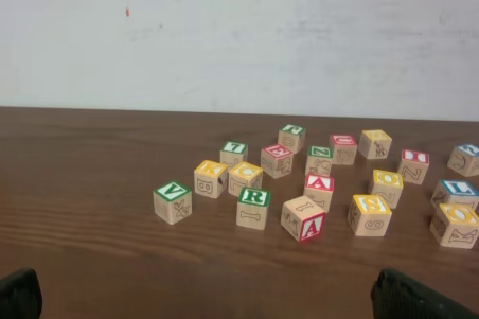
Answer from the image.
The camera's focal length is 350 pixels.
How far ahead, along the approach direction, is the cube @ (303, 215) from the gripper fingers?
20.4 cm

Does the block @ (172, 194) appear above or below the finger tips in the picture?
above

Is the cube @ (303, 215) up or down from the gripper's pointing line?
down

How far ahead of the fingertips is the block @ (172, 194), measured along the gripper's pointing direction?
24.0 cm

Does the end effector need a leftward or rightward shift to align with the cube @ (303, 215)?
right

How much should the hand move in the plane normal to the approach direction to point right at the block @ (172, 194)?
left 3.3 cm / down 11.3 cm

